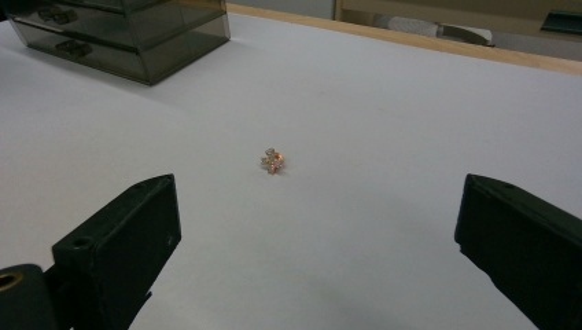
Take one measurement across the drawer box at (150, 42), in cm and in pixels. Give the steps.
True size ≈ 26.0 cm
Edge pixels: (22, 42), (225, 42)
Size in the image = 225 − 22 = 203 px
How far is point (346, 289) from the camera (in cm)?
14.9
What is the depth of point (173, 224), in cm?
8.7
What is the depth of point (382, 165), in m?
0.211
